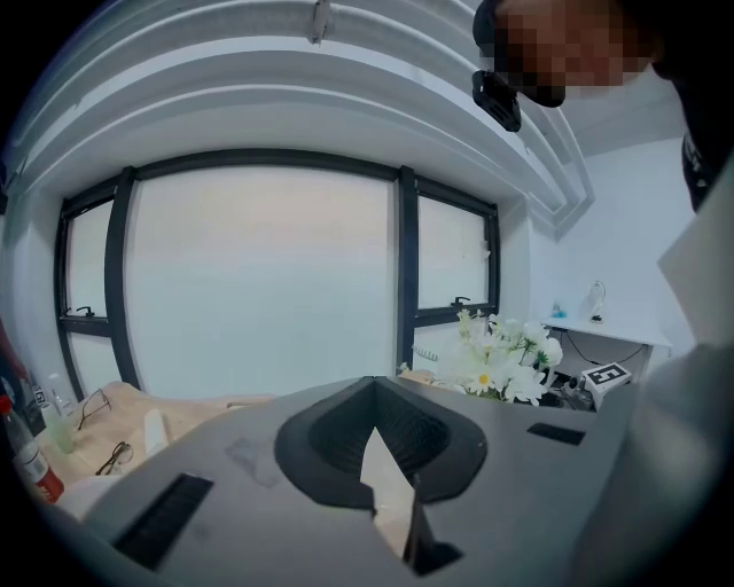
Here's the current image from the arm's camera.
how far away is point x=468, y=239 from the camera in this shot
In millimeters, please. 1117 millimeters
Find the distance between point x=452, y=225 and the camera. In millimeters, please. 1051 millimeters
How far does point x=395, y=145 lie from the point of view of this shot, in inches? 26.2 inches
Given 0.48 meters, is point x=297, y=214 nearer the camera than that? no
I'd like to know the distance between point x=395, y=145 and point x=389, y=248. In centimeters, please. 52.5 centimeters
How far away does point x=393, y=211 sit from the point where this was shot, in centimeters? 93.1 centimeters
